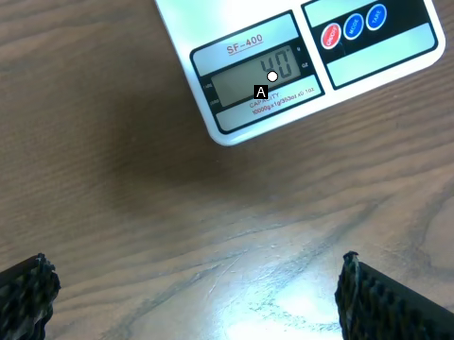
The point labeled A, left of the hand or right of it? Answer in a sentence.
Pretty sure it's right.
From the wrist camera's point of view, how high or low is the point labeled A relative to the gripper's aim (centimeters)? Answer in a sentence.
Nudge it 4.1 centimetres up.
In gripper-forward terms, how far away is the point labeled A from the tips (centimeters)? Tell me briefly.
Approx. 12.1 centimetres.
